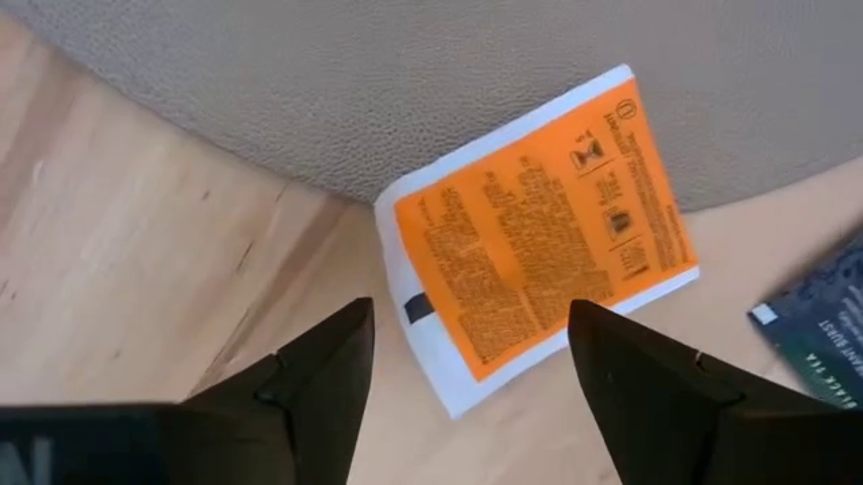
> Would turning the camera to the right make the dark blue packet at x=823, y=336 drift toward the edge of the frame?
no
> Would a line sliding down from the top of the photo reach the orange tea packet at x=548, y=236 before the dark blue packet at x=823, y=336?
yes
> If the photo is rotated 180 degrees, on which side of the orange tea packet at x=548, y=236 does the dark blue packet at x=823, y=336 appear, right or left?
left
